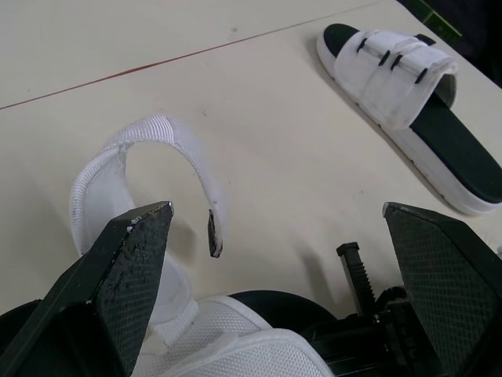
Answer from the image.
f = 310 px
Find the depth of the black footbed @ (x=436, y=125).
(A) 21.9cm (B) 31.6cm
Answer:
B
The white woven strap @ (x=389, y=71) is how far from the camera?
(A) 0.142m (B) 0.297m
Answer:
B
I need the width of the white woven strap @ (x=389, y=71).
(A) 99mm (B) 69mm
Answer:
A
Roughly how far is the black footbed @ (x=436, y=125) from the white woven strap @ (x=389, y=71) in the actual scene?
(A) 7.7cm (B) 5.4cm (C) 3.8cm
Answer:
A
